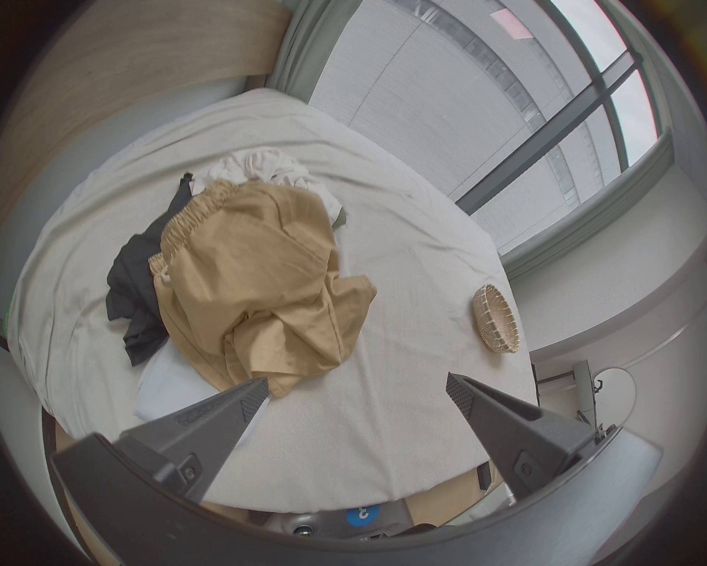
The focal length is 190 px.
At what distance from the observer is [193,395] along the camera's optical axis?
15.5 cm

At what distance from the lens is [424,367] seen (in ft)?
1.30

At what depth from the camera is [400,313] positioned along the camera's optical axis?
0.43 meters

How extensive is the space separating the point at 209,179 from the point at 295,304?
0.951 ft

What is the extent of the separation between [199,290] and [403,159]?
1.40 meters

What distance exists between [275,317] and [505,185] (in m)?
1.62

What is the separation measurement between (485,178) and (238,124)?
1560 millimetres

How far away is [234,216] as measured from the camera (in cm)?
15.2

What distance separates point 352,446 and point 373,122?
1.45 m

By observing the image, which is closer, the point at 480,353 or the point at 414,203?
the point at 480,353

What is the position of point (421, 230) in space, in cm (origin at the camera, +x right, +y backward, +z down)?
(25.9, -66.7, -19.0)

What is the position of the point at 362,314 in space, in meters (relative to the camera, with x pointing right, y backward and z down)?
(0.017, -0.302, 0.051)

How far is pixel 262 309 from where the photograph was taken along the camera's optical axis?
191 millimetres

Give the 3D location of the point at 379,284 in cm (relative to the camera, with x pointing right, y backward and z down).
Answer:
(6.3, -43.7, 0.5)

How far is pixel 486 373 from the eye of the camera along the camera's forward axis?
0.49 m

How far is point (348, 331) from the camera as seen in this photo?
300mm

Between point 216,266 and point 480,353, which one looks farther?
point 480,353

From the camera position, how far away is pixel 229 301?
0.481 feet

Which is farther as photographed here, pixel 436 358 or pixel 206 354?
pixel 436 358

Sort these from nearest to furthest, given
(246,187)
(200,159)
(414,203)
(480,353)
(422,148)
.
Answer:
(246,187) < (200,159) < (480,353) < (414,203) < (422,148)

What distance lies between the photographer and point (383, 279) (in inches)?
17.87

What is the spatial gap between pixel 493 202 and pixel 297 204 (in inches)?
63.07

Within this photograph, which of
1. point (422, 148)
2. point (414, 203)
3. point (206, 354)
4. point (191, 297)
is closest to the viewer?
point (191, 297)
